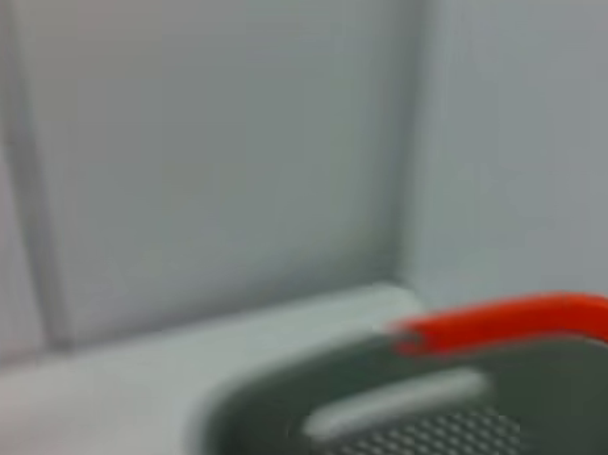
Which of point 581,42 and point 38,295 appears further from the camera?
point 38,295

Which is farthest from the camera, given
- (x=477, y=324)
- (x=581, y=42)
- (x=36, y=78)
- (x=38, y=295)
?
(x=38, y=295)

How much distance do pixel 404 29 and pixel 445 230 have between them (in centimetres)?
18.1

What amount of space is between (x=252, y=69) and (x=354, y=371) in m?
0.300

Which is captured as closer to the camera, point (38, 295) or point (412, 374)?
point (412, 374)

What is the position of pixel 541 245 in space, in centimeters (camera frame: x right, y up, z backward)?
(17.6, -1.3, -58.4)

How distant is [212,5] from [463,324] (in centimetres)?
30.9

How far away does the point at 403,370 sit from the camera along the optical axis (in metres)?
0.427

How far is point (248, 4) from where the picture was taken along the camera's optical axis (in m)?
0.598

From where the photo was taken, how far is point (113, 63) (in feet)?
1.922

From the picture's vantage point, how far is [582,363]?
44.7 centimetres

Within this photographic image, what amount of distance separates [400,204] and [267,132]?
169 millimetres

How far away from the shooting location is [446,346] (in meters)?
0.429

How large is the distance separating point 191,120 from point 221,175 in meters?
0.059

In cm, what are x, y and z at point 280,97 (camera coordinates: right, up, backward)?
(-1.9, 10.6, -65.0)

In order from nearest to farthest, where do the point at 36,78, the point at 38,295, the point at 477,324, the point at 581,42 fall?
the point at 477,324 → the point at 581,42 → the point at 36,78 → the point at 38,295

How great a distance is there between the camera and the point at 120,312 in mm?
708

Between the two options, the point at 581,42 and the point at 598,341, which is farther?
the point at 581,42

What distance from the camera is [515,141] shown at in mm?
587

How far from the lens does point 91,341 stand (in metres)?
0.714

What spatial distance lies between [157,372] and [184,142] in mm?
195

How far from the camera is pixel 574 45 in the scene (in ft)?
1.670

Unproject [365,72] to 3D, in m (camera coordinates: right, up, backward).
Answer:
(0.051, 0.130, -0.669)
